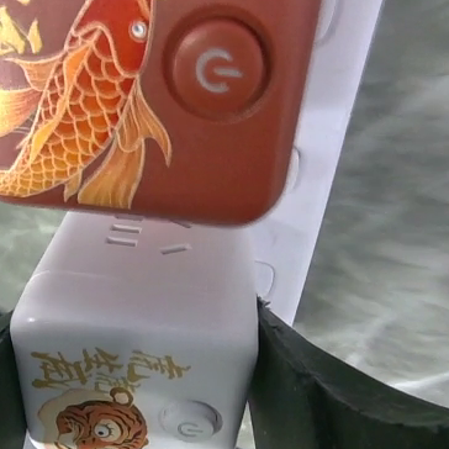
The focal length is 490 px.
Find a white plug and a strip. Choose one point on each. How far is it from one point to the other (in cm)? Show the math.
White plug: at (135, 339), depth ≈ 10.4 cm
Strip: at (346, 43), depth ≈ 13.0 cm
Gap in the image plane ≈ 9.4 cm
Depth gap = 13.0 − 10.4 = 2.6 cm
Straight-line distance = √(gap in the image plane² + depth gap²) = √(9.4² + 2.6²) = 9.8 cm
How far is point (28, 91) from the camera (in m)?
0.07
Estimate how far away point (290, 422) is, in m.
0.09
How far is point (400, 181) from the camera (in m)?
0.17
